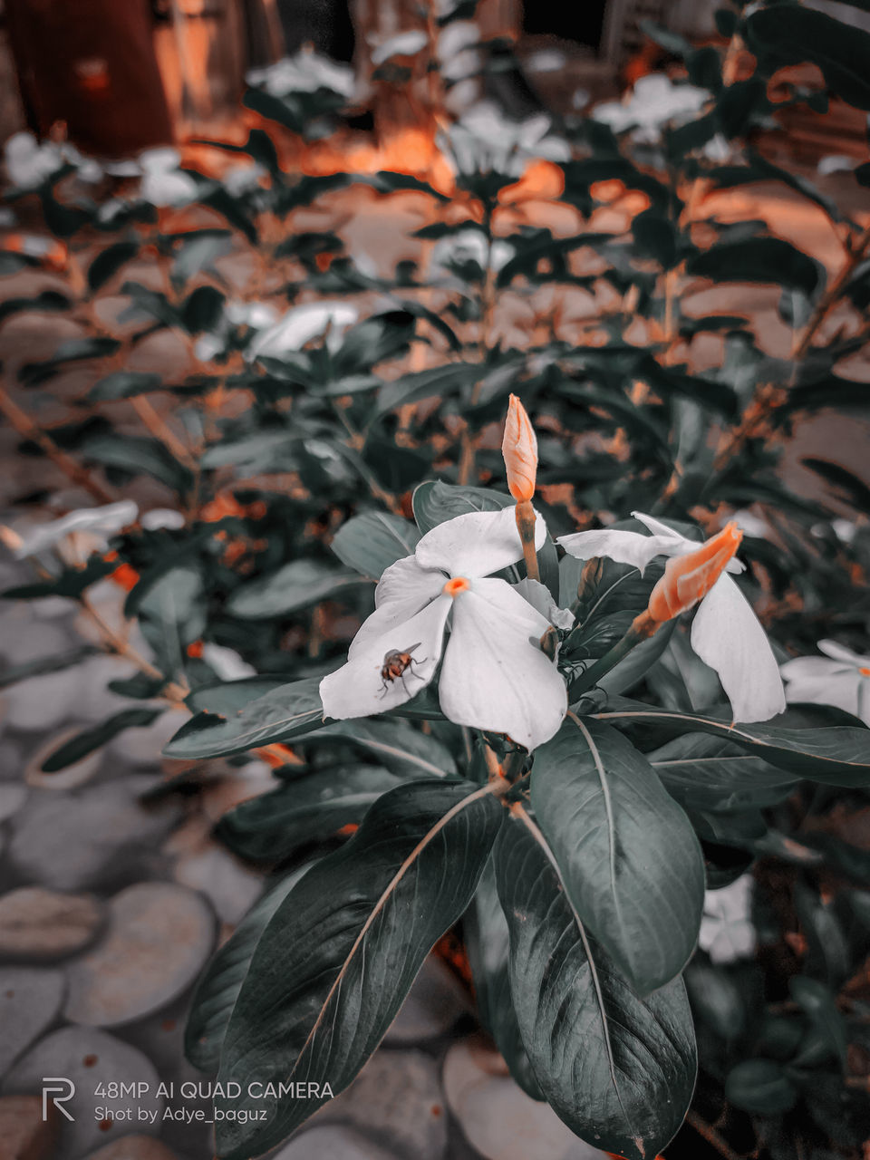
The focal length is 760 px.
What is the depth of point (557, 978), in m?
0.159
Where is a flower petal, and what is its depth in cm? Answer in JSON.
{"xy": [500, 667], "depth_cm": 12.0}
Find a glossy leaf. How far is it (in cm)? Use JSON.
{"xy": [620, 850], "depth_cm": 12.5}
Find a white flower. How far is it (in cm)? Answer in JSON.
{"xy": [473, 644], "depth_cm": 12.2}
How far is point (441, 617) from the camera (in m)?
0.125
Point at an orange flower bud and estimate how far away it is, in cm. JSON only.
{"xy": [520, 451], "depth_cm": 13.0}
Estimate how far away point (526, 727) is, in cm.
11.7
